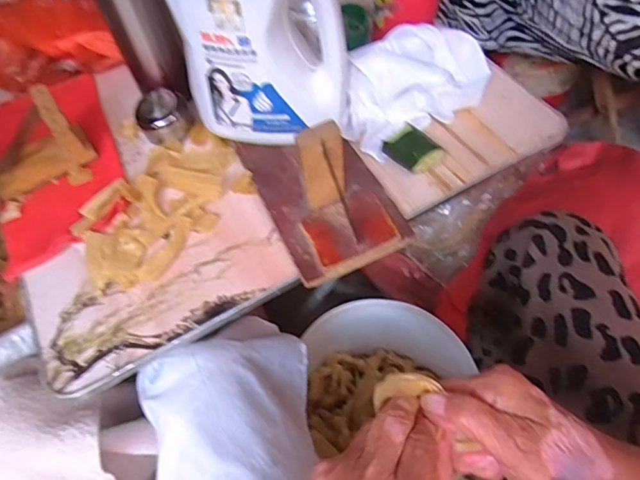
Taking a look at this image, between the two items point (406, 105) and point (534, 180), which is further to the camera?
point (534, 180)

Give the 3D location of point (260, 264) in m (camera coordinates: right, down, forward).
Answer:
(-0.059, 0.024, 0.466)

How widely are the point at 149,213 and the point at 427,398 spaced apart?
366 millimetres

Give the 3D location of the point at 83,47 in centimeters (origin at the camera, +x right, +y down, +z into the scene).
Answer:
(-29.8, -24.1, 59.0)

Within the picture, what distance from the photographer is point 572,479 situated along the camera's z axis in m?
0.244

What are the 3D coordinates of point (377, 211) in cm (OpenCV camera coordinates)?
(5.6, -2.8, 45.9)

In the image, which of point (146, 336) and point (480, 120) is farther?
point (480, 120)

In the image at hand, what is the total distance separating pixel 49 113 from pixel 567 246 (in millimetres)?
547

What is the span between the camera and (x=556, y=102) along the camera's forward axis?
4.042 ft

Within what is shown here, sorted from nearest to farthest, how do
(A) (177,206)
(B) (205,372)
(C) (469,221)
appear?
(B) (205,372)
(A) (177,206)
(C) (469,221)

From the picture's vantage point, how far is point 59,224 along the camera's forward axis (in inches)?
19.96

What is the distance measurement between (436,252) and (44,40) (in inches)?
29.81

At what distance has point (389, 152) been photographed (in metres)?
0.510

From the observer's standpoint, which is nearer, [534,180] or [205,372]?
[205,372]

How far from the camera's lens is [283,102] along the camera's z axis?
477mm

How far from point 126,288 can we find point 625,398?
451 mm

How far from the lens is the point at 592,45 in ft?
2.791

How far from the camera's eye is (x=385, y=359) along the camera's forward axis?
2.678 ft

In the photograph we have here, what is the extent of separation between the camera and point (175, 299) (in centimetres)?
45.4

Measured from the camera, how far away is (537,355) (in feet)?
1.408

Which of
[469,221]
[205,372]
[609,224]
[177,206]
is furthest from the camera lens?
[469,221]

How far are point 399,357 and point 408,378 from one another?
1.821ft

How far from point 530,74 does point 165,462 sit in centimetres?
120.8
